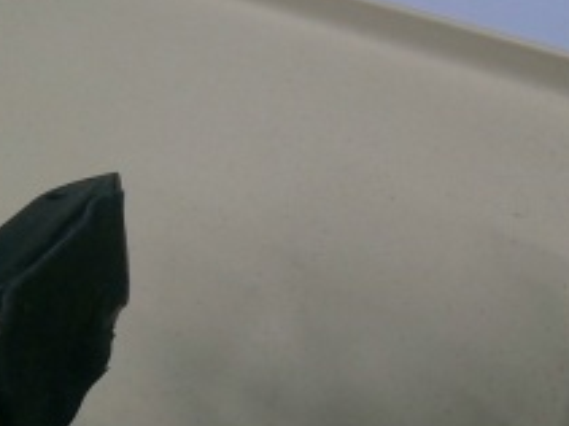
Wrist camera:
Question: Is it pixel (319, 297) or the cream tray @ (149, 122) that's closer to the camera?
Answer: Pixel (319, 297).

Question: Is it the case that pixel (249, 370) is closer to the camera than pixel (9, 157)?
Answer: Yes.

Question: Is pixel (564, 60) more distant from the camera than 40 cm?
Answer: No.

